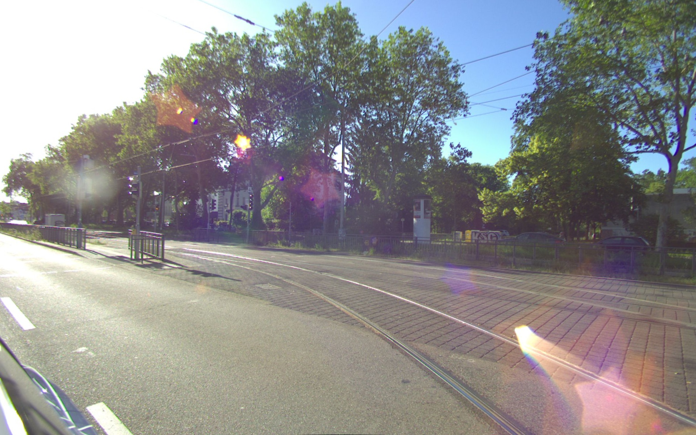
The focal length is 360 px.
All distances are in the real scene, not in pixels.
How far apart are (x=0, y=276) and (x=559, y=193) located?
38479mm

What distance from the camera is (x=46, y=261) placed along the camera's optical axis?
13437 millimetres

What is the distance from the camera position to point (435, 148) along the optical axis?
2683 centimetres

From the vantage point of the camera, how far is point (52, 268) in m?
11.4

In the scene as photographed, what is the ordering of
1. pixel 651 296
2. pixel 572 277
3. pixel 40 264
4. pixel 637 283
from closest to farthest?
1. pixel 651 296
2. pixel 637 283
3. pixel 572 277
4. pixel 40 264

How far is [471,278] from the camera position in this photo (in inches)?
387

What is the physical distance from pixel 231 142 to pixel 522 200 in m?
38.4

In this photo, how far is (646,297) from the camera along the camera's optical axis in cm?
750

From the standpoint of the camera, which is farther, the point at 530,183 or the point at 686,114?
the point at 530,183

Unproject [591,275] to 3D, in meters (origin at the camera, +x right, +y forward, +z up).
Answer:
(7.36, 10.72, -1.70)

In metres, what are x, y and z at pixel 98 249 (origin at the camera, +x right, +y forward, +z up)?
(-12.21, 18.07, -1.60)

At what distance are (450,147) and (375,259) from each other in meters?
14.6

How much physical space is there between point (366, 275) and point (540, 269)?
6091 millimetres

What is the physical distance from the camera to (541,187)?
4010 centimetres

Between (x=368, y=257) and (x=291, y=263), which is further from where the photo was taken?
(x=368, y=257)

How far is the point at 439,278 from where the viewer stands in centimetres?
982

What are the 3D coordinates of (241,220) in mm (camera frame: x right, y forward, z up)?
(-18950, 67518, -748)

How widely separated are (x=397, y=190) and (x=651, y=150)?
103ft

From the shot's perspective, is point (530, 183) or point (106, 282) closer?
point (106, 282)

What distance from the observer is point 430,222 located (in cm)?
2871

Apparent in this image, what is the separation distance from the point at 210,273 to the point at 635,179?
140 ft

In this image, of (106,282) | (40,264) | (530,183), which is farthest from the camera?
(530,183)

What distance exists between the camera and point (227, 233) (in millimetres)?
46053
